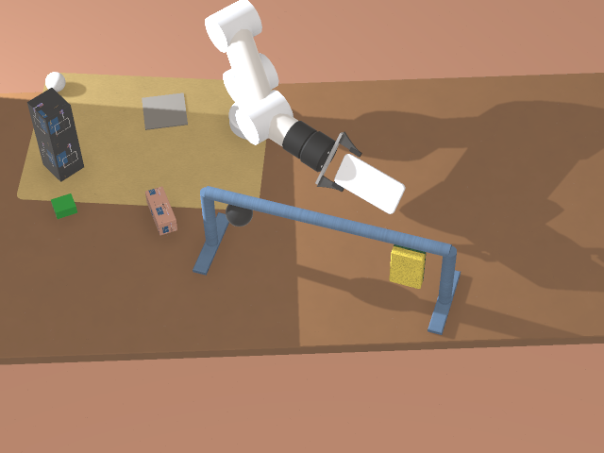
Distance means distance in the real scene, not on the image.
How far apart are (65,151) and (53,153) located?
0.031 metres

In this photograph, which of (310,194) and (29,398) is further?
(29,398)

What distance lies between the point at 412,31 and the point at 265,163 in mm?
1322

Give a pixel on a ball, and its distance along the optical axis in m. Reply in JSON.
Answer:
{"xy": [238, 215], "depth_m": 2.845}

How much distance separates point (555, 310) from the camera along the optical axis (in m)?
2.880

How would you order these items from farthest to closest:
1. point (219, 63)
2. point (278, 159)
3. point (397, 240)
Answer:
1. point (219, 63)
2. point (278, 159)
3. point (397, 240)

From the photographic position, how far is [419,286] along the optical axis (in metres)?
2.837

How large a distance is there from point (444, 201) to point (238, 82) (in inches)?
20.49

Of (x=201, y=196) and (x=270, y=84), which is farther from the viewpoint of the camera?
(x=270, y=84)

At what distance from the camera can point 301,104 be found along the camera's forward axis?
10.624 feet

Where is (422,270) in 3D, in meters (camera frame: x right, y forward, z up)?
(0.240, 2.794, -0.088)

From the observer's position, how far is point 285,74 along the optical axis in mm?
4199

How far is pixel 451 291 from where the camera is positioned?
9.350 ft

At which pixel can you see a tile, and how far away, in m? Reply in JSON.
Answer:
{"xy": [164, 111], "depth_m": 3.226}

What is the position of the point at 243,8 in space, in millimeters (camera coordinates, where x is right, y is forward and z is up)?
(-124, 2991, 467)

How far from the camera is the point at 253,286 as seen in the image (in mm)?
2930

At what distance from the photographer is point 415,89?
3261 mm

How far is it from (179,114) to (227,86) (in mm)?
179

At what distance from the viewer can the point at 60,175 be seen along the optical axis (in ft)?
10.143
